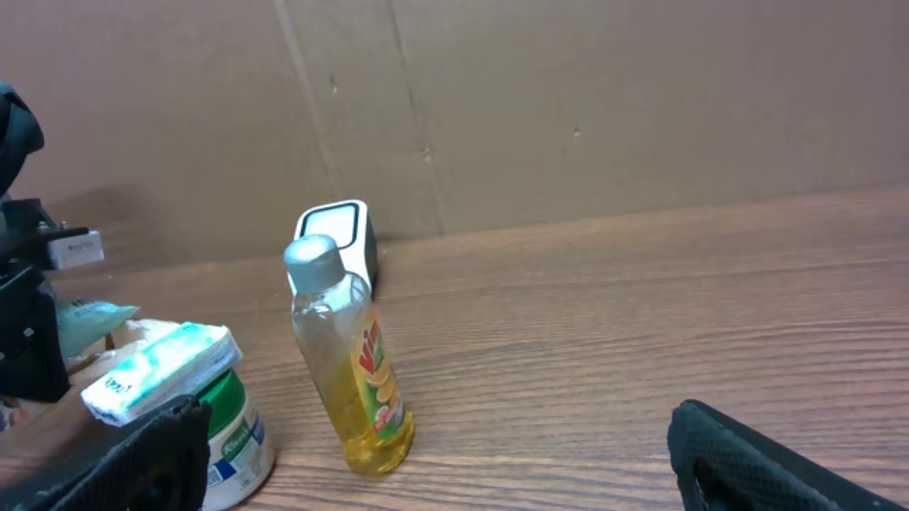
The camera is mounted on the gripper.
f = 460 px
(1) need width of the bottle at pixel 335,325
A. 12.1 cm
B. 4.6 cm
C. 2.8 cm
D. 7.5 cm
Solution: B
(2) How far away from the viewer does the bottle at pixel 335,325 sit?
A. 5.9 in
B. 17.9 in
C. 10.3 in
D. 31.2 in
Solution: C
